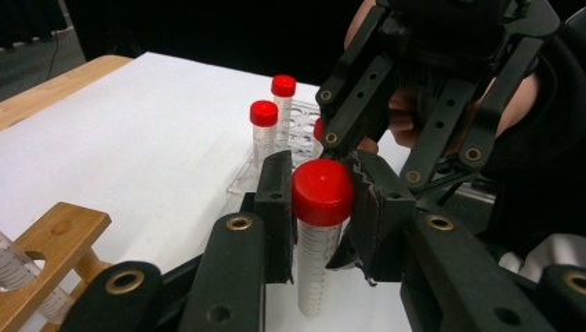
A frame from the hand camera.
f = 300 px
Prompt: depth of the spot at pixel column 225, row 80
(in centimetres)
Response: 51.9

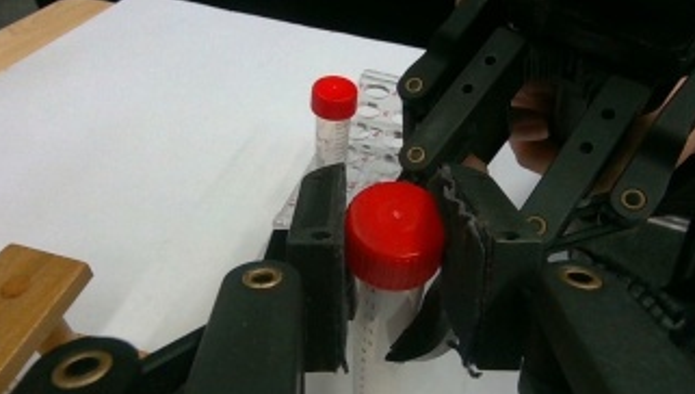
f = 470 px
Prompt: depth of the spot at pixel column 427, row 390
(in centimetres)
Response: 24.5

